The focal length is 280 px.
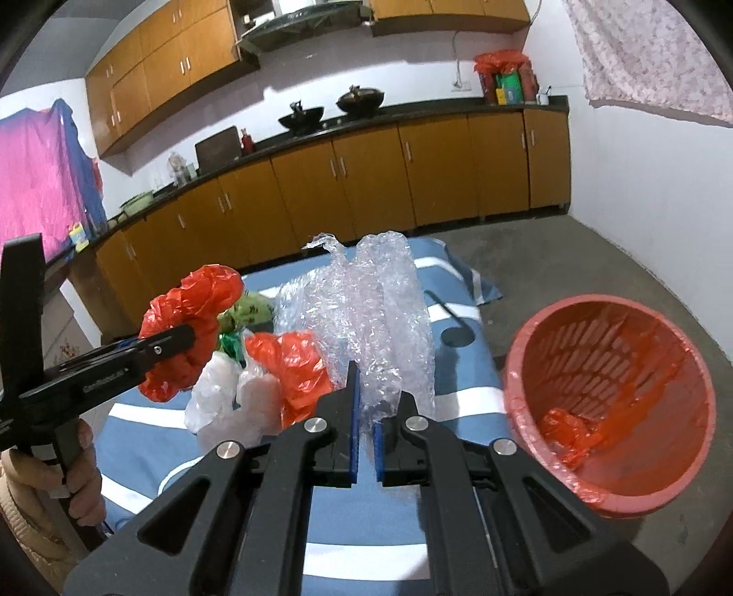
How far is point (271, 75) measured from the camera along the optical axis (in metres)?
1.56

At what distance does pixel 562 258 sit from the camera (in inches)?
47.43

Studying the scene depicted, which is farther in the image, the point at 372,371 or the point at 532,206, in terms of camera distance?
the point at 532,206

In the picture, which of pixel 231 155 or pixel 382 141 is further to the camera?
pixel 231 155

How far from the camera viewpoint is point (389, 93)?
1.67 meters

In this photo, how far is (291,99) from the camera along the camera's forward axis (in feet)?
5.51

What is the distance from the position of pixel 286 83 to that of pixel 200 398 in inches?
87.31

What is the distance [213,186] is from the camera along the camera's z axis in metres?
1.52

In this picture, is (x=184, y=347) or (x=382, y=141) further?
(x=382, y=141)

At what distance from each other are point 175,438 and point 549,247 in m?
1.70

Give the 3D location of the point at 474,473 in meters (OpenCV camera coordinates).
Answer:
(0.029, 0.047, 0.061)

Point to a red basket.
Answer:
(614, 394)

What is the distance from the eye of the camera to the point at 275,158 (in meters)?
1.45

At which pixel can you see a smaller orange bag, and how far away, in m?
(298,367), 0.225 m

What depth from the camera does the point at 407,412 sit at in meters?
0.09

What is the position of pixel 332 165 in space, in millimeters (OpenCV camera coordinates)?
(-192, -753, 1489)

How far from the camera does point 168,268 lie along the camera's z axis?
1.82 m

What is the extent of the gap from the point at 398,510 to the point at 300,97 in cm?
228.4

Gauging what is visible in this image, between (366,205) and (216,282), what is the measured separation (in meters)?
1.53
